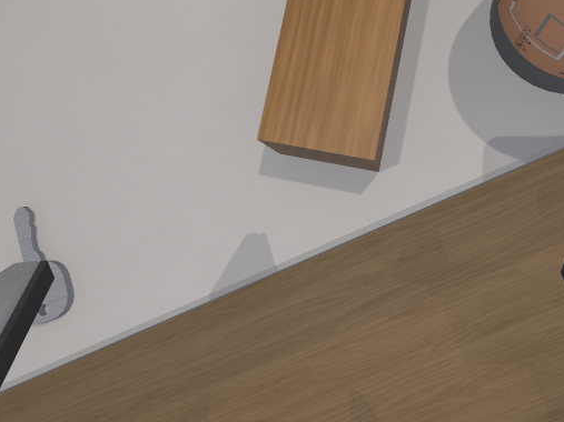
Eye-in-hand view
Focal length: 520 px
Estimate the straight-line distance from the gripper tips to the key near [31, 251].
a. 20.6 cm b. 6.3 cm c. 13.8 cm d. 9.3 cm
c.
Relative to where the hand is now, is the block near [345, 26] left or right?
a. left b. right
b.
In the left-right direction, how far is point [411, 168] from the fingers?
a. right: 3.3 cm b. left: 3.3 cm
a.
